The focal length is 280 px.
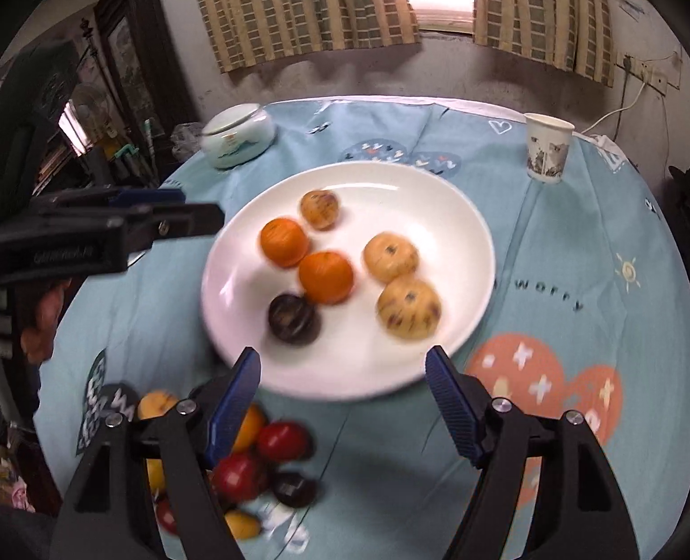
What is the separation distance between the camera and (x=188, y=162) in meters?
0.47

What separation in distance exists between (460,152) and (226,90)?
1.34 meters

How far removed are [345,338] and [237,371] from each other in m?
0.12

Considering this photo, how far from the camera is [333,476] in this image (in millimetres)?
151

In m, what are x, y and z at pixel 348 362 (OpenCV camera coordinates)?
(0.002, 0.060, 0.192)

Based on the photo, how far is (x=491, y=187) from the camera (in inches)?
11.13

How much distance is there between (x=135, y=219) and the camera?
8.9 centimetres

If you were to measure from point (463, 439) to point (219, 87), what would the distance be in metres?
1.61

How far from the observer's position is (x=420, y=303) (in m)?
0.17

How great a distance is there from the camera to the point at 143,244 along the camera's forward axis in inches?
3.89

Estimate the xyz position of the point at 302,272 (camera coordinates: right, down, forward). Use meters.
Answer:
(-0.032, -0.006, 0.211)

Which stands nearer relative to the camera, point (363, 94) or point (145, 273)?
point (145, 273)

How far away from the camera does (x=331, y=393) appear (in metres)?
0.15

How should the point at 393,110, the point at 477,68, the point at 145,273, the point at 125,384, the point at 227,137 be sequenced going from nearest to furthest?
the point at 125,384, the point at 145,273, the point at 227,137, the point at 393,110, the point at 477,68

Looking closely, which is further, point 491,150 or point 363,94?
point 363,94

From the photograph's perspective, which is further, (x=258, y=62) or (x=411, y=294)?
(x=258, y=62)

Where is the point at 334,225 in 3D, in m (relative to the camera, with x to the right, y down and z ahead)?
(-0.011, -0.056, 0.279)

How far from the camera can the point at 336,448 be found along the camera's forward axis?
162 mm

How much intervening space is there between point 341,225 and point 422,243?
8.4 centimetres

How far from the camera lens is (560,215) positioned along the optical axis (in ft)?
0.78

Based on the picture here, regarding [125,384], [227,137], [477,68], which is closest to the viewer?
[125,384]

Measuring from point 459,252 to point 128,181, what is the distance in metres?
3.24

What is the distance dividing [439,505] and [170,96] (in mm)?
1778
